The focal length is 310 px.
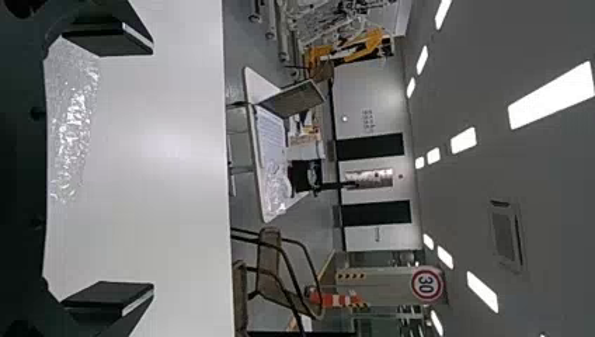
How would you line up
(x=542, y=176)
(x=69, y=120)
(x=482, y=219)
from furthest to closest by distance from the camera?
(x=482, y=219) > (x=542, y=176) > (x=69, y=120)

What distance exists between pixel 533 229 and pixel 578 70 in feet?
5.558

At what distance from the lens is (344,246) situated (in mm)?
9368

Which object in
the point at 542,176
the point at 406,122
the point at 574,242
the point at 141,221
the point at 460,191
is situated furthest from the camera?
the point at 406,122

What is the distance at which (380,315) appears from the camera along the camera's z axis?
9.324 meters

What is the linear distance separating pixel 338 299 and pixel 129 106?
4.683 metres

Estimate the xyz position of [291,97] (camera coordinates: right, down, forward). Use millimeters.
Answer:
(-44, -277, 1214)

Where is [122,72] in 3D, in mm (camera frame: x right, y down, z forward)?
(-237, -125, 399)

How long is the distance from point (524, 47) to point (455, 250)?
14.219ft

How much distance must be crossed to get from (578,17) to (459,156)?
3382 millimetres

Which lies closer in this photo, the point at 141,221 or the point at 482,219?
the point at 141,221

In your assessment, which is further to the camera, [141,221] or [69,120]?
[141,221]

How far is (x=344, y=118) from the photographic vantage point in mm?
8907

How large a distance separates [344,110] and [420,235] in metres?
4.355

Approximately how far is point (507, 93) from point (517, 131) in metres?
0.482

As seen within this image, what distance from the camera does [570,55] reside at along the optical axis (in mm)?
2389

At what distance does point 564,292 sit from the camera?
2730 millimetres

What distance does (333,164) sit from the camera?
915.9cm

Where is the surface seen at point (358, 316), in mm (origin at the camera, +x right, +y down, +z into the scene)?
(1740, 4633, 9392)

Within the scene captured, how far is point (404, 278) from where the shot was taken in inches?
295.00

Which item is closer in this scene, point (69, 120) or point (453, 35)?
point (69, 120)

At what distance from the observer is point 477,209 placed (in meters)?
4.711

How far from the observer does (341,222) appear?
30.381 feet
